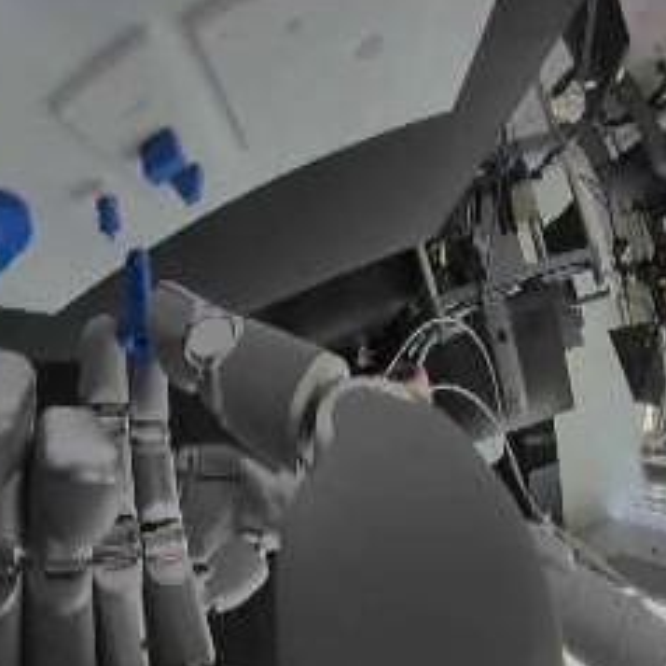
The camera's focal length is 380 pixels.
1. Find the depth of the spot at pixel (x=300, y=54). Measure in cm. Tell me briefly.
The z-distance from the camera to the spot at pixel (x=300, y=54) is 18.4 centimeters.
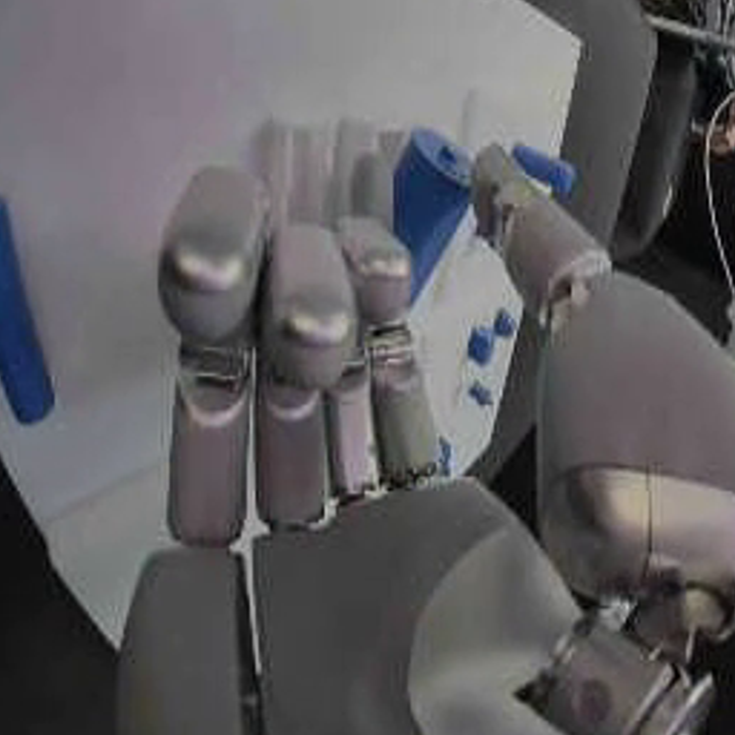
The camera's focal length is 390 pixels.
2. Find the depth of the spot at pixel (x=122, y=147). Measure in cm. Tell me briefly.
The z-distance from the camera to the spot at pixel (x=122, y=147) is 9.2 centimeters.
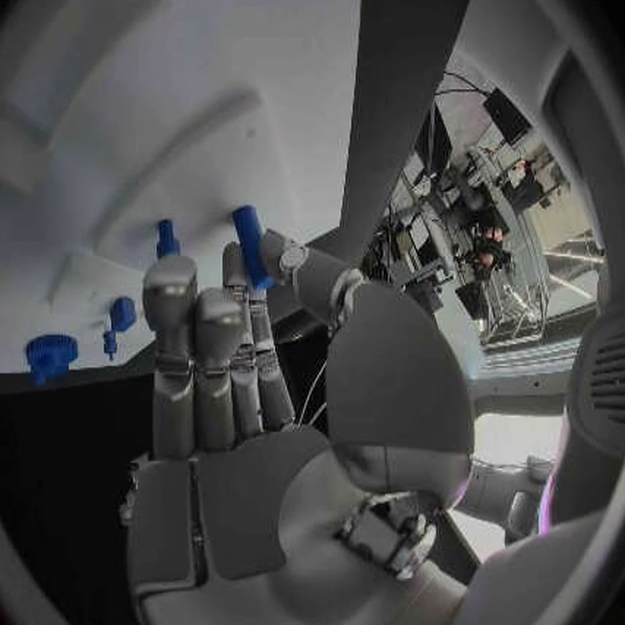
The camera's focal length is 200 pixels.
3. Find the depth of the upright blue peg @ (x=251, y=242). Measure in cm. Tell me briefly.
The z-distance from the camera to the upright blue peg @ (x=251, y=242) is 10.9 centimeters.
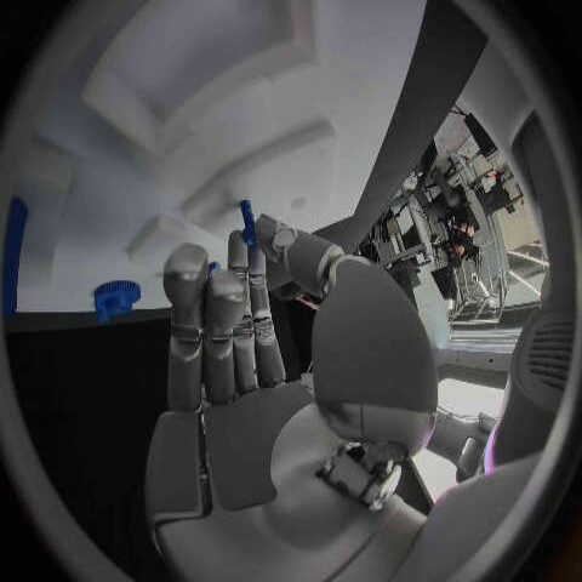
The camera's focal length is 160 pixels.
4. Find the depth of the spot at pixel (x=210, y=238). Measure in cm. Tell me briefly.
The z-distance from the camera to the spot at pixel (x=210, y=238) is 14.4 centimeters.
